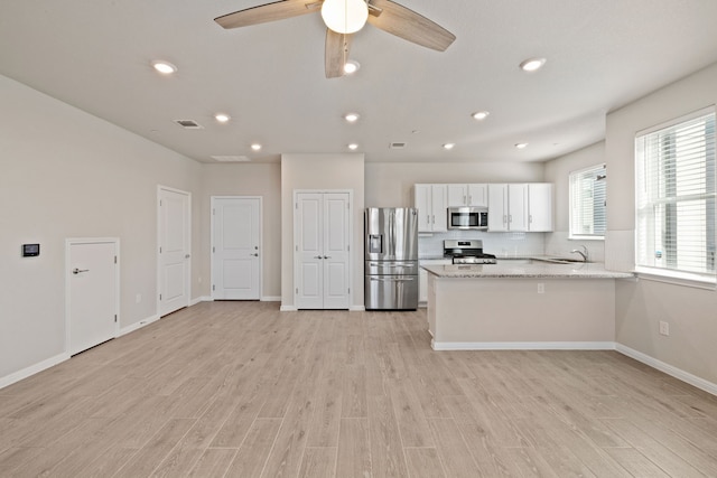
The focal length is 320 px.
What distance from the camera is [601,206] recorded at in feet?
16.1

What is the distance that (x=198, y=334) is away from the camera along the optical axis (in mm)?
4191

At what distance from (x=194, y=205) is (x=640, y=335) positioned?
668 cm

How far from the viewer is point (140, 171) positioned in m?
4.54

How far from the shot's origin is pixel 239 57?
2477 mm

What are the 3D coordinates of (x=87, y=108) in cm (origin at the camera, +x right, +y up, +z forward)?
(-291, 141, 347)

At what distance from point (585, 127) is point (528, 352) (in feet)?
9.53

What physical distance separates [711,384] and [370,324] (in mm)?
3383

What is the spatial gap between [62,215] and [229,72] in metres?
2.37

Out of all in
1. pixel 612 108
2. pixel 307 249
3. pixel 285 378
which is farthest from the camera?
pixel 307 249

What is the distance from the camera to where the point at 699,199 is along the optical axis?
2814 millimetres

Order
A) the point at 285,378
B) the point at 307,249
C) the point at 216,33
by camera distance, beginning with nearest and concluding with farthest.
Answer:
the point at 216,33, the point at 285,378, the point at 307,249

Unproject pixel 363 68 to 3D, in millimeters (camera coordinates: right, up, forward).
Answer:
(41, 1395, 2646)

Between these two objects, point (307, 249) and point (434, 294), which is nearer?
point (434, 294)

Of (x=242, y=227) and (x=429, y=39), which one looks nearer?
(x=429, y=39)

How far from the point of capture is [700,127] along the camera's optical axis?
2.78m

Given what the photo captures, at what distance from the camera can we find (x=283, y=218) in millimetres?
5512

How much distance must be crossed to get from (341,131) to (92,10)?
2704mm

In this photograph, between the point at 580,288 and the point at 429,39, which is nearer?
the point at 429,39

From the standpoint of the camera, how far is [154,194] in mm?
4840

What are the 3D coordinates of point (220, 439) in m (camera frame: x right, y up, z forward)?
(-0.88, -1.27, 2.04)

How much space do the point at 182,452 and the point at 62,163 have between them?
10.5ft

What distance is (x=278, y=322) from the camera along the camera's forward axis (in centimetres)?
473
